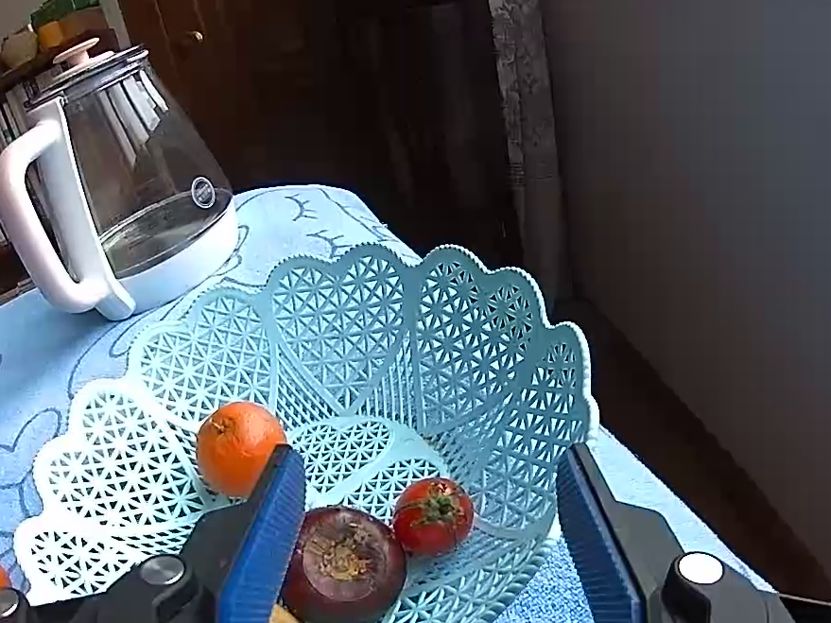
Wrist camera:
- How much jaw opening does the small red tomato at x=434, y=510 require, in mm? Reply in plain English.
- For the small red tomato at x=434, y=510, the width is 25 mm.
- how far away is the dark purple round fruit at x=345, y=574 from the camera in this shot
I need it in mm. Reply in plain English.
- Along the camera's viewing axis, the dark purple round fruit at x=345, y=574 is 161 mm out.
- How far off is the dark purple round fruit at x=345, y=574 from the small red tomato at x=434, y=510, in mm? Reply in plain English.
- The small red tomato at x=434, y=510 and the dark purple round fruit at x=345, y=574 sit about 34 mm from each other.
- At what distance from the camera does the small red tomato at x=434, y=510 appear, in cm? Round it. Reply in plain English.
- Seen from the camera, the small red tomato at x=434, y=510 lies at a depth of 17 cm.
